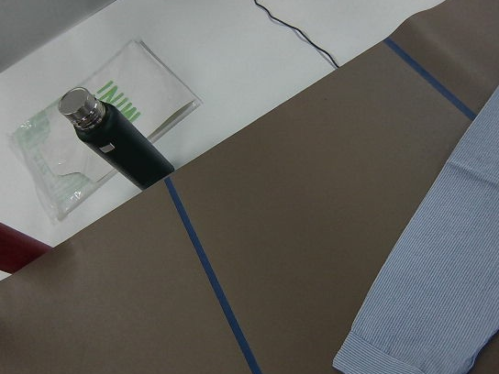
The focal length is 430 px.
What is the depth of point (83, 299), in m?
0.593
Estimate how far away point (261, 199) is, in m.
0.589
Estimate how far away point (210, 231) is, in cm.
58.8
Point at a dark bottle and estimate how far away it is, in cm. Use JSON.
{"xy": [103, 128], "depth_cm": 63.5}
